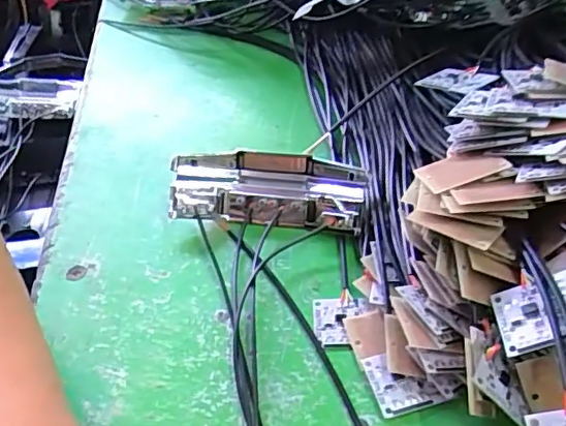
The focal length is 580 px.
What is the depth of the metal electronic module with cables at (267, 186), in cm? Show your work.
Edge pixels: (172, 181), (365, 195)
True span ~ 9.9 cm
Span in pixels = sqrt((365 - 172)**2 + (195 - 181)**2) = 194 px
Depth = focal length * true span / span in pixels = 580 * 9.9 / 194 = 29.6 cm
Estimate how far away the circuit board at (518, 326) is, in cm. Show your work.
Edge pixels: (511, 288), (531, 351)
True span ~ 2.3 cm
Span in pixels = sqrt((531 - 511)**2 + (351 - 288)**2) = 66 px
Depth = focal length * true span / span in pixels = 580 * 2.3 / 66 = 20.2 cm
